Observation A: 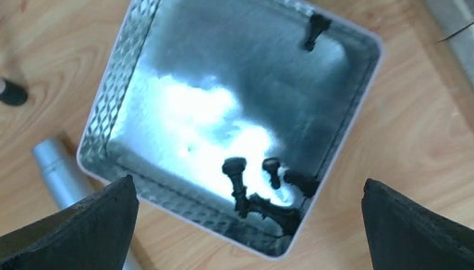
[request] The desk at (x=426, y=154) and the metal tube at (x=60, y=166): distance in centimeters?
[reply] 29.2
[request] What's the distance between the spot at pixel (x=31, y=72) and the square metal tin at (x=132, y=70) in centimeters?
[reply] 9.2
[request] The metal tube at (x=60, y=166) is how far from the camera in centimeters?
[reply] 32.6
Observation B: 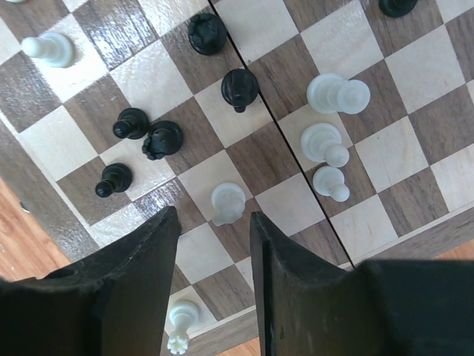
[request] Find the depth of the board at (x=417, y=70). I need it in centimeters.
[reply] 15.5
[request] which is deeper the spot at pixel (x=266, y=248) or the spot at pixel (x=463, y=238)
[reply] spot at pixel (x=463, y=238)
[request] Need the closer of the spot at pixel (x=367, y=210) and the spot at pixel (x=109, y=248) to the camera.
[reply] spot at pixel (x=109, y=248)
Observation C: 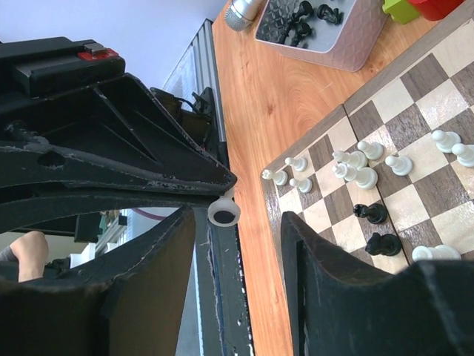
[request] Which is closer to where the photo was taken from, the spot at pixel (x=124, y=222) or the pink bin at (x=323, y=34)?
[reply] pink bin at (x=323, y=34)
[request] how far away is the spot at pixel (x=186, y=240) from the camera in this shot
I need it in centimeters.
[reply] 13.3
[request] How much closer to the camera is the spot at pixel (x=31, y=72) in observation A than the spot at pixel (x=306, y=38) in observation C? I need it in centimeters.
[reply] 7.8
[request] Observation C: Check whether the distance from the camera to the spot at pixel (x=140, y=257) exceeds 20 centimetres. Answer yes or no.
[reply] No
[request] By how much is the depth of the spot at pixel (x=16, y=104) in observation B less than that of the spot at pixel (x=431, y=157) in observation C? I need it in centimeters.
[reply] 8.2
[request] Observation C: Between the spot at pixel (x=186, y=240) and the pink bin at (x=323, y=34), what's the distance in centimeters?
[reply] 36.5
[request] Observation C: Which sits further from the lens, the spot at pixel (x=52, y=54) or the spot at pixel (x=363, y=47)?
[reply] spot at pixel (x=363, y=47)
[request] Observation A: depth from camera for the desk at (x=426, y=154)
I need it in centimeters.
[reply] 30.6
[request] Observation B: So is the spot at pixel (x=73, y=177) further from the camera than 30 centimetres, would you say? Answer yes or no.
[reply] No
